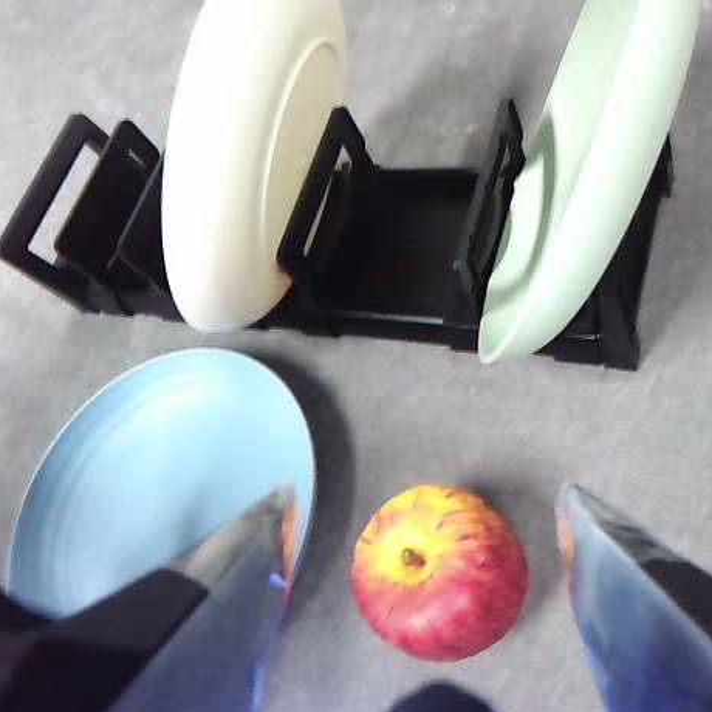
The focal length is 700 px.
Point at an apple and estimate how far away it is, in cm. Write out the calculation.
Pixel: (440, 565)
Edge pixels: (376, 511), (501, 636)
Size in pixels = sqrt((501 - 376)^2 + (636 - 511)^2) = 177 px
Real size ≈ 7.1 cm
Distance from the camera = focal length * real size / size in pixels = 700 * 7.1 / 177 = 28.1 cm
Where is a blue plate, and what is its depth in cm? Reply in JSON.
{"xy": [186, 440], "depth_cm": 43.1}
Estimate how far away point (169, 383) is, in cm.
43.9
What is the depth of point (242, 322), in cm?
36.9
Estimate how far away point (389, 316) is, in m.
0.39
